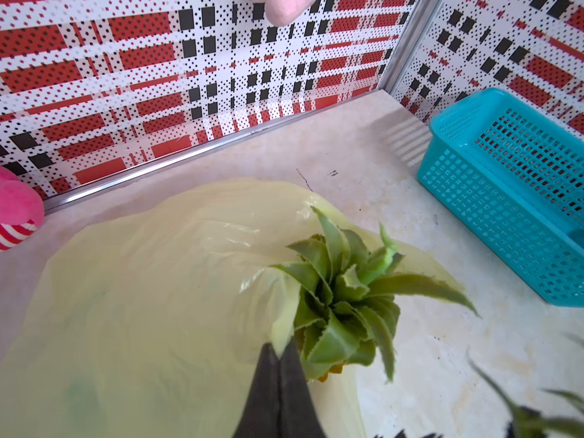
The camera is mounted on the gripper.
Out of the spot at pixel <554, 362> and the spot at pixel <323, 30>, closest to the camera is the spot at pixel <554, 362>.
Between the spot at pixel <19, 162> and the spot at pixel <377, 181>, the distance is 54.3 centimetres.
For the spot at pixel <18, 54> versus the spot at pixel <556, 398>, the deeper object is the spot at pixel <556, 398>.
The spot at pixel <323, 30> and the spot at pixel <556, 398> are 61.7 centimetres apart.
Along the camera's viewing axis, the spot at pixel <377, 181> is 47.0 centimetres out.
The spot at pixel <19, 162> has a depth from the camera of 29.8 centimetres.
